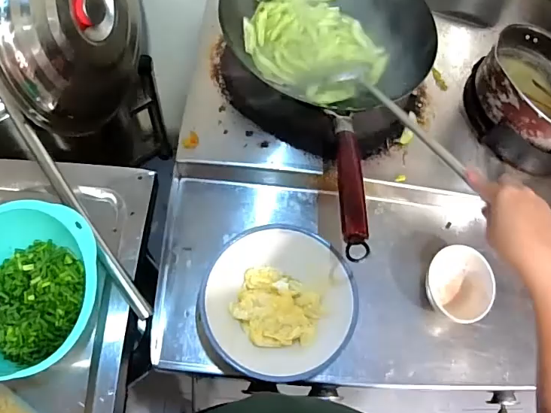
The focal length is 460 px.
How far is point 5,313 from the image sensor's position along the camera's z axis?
20.54 inches

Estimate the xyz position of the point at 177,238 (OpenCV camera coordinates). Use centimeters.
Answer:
(-14.3, 4.5, 66.6)

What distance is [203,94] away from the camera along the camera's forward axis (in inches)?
28.26

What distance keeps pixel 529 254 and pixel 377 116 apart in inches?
14.21

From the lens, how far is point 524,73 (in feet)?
2.52

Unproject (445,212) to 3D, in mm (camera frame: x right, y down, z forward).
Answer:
(282, 4, 734)

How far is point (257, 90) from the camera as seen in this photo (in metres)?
0.63

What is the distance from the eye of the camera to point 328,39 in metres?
0.75

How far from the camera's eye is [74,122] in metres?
0.82

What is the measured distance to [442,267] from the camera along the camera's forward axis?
2.116 ft

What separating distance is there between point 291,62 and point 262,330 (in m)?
0.41

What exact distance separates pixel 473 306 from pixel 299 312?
0.892ft

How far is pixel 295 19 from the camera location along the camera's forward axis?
0.74 m

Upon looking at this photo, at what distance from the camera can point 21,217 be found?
0.58 meters

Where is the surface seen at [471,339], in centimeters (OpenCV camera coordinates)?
(30.4, 19.5, 64.3)
